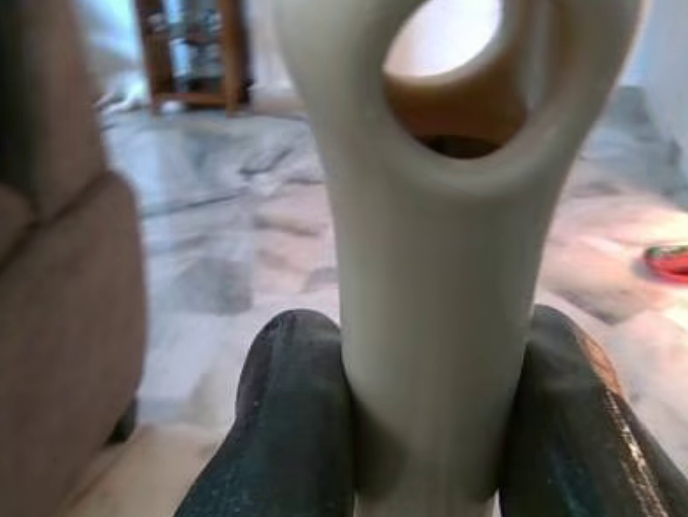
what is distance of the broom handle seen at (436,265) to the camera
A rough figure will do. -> The camera is 0.07 metres from the broom handle seen at (436,265).
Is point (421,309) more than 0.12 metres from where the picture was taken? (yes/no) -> No
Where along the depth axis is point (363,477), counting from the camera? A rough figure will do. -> Roughly 0.09 metres from the viewpoint.
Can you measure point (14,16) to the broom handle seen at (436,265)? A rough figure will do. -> Estimated: 0.91 metres.
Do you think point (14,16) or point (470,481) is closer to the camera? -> It looks like point (470,481) is nearer.
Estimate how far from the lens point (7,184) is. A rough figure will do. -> 0.84 metres or so.
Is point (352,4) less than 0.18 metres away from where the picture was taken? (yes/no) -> Yes
